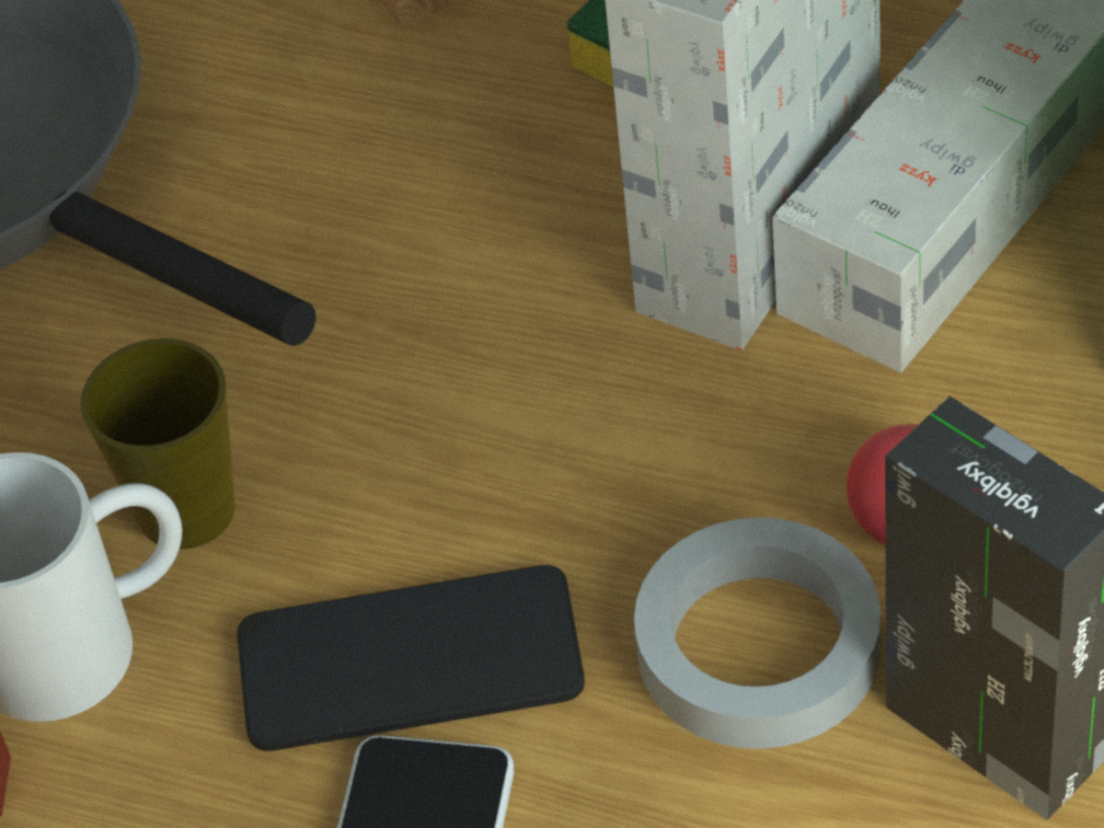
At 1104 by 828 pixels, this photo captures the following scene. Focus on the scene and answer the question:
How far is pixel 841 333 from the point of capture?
1.500m

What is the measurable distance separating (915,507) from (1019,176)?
1.043 feet

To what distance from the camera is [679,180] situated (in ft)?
4.716

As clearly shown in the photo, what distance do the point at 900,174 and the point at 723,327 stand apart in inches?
4.37

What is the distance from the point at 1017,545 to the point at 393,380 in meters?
0.408

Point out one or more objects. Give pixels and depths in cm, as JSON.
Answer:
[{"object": "phone", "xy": [408, 658], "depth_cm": 140.2}]

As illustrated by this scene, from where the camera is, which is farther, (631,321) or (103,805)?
(631,321)

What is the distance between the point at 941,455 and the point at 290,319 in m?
0.356

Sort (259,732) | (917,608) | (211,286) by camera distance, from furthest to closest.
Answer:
1. (211,286)
2. (259,732)
3. (917,608)

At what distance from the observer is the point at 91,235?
1534 mm

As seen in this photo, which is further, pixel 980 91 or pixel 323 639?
pixel 980 91

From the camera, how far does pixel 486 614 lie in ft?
4.639

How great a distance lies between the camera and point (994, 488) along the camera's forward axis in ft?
4.005

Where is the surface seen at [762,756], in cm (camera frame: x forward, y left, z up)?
(136.3, -9.1, -14.9)

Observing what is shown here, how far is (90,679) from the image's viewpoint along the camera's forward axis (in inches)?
55.02

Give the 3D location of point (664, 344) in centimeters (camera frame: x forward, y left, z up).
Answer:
(151.7, -5.4, 3.4)

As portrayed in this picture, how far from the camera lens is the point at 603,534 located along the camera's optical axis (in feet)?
4.749

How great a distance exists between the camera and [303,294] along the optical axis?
61.31 inches
